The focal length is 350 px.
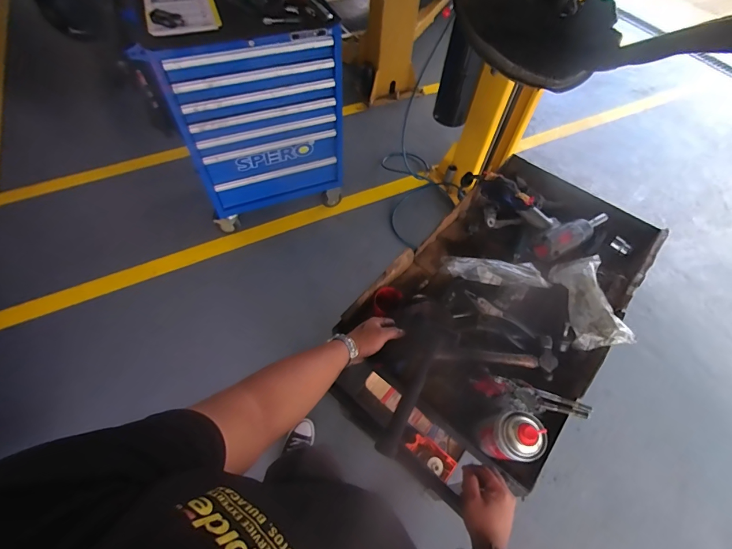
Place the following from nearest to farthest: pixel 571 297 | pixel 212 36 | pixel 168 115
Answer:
pixel 571 297 → pixel 212 36 → pixel 168 115

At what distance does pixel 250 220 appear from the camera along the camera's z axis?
6.237ft

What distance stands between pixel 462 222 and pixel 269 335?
1.465 metres

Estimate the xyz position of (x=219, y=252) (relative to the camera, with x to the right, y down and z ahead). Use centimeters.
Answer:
(-80.8, -12.3, 192.0)

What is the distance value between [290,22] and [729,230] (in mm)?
2587

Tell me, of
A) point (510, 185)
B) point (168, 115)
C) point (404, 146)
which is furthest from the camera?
point (404, 146)

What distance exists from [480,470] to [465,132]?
1.779m

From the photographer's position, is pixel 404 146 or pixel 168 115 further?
pixel 404 146

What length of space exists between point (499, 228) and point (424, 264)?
24.3cm

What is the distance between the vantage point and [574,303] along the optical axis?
78.1cm

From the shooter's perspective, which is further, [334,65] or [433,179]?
[433,179]

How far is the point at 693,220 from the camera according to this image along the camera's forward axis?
205.4cm

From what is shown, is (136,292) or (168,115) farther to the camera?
(136,292)

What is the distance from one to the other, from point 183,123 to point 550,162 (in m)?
2.225

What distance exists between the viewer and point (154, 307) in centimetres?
184.4

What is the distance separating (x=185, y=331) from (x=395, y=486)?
4.494ft

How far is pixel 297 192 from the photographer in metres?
1.897

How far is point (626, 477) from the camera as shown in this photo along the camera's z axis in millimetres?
1311

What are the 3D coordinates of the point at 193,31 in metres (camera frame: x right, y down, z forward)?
(-0.588, -0.828, 1.184)

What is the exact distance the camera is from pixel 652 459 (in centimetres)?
134.8

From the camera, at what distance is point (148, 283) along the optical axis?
1818 millimetres

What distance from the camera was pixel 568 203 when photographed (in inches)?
40.88

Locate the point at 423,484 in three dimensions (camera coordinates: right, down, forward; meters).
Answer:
(0.202, 0.741, 1.226)
